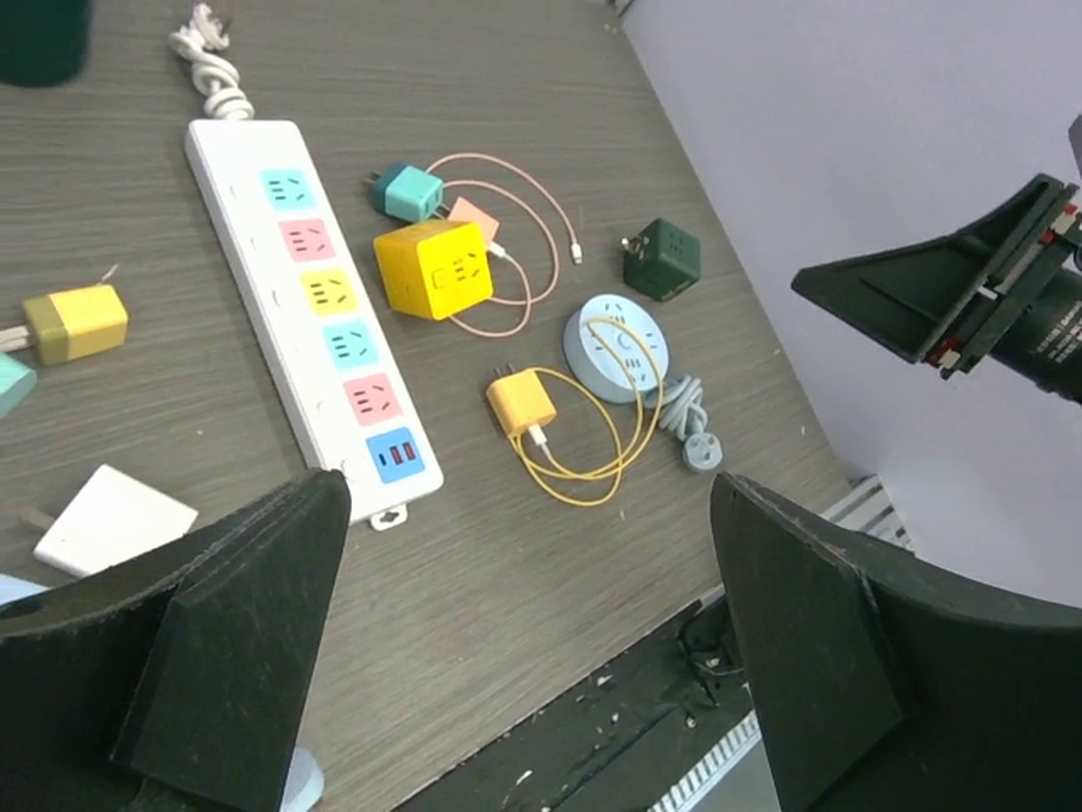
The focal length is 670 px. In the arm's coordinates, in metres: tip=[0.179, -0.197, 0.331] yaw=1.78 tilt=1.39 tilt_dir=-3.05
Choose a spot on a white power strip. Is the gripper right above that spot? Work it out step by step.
White power strip: pixel (355, 422)
Where the gripper would land: (242, 652)
Offset right in the picture ≈ 0.038 m
Offset up in the picture ≈ 0.144 m
Picture right, in the arm's axes = (cos(yaw), sin(yaw)) = (cos(1.78), sin(1.78)) = (-0.208, 0.978)
Picture up, in the arm's axes = (-sin(yaw), cos(yaw)) = (-0.978, -0.208)
Move = offset right × picture right + offset up × picture up = 0.038 × (-0.208, 0.978) + 0.144 × (-0.978, -0.208) = (-0.149, 0.007) m
New position = tip + move = (0.179, -0.197) + (-0.149, 0.007) = (0.030, -0.190) m
Distance to move = √((-0.149)² + 0.007²) = 0.149 m
Lined up (within 0.02 m)? 0.149 ≥ 0.02, so no
